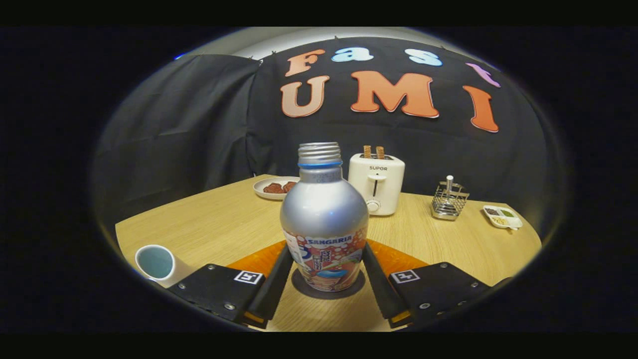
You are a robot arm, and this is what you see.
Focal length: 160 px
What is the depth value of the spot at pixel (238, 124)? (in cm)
77.0

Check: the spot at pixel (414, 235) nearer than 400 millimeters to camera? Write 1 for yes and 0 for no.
1

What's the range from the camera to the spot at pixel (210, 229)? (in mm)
282

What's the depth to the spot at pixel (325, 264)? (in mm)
108

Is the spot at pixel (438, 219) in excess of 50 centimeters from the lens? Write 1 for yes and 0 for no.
0

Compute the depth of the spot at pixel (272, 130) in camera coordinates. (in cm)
89.1

